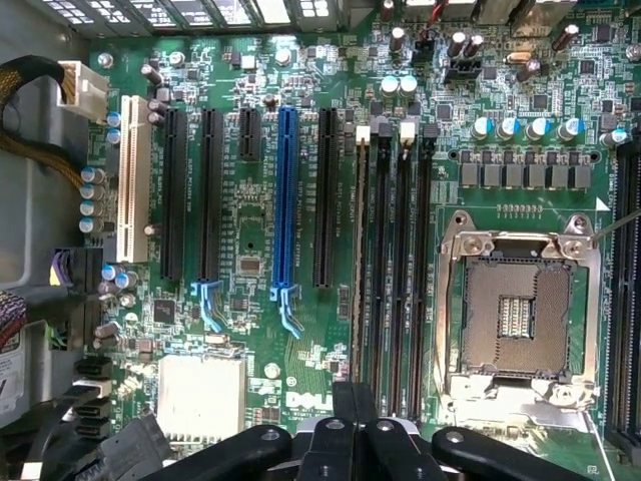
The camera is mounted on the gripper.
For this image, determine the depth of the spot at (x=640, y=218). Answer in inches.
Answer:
Its depth is about 7.3 inches.
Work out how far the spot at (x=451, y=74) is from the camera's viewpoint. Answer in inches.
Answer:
Roughly 7.5 inches.
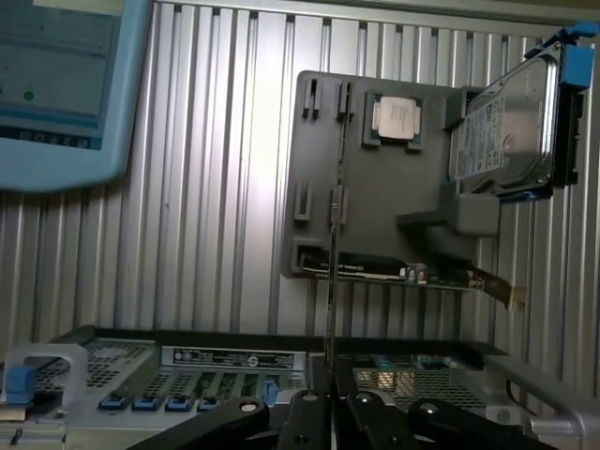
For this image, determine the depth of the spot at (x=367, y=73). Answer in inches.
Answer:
Its depth is about 15.7 inches.
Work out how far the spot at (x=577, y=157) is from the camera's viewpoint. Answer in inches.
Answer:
Roughly 16.4 inches.
